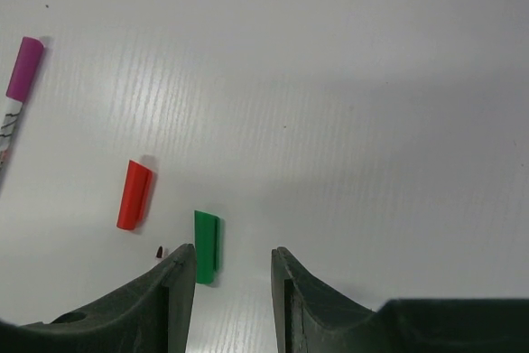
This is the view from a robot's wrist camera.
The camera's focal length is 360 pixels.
If the pen at pixel <28, 59> were spun around to face directly toward the red cap at pixel <138, 176>, which side of the picture would it be facing, right or left? Answer in JSON.

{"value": "right"}

If this image had been mistakenly mirrored left-to-right, on which side of the red cap at pixel <138, 176> would the pen at pixel <28, 59> appear, right or left? Answer in JSON.

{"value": "right"}

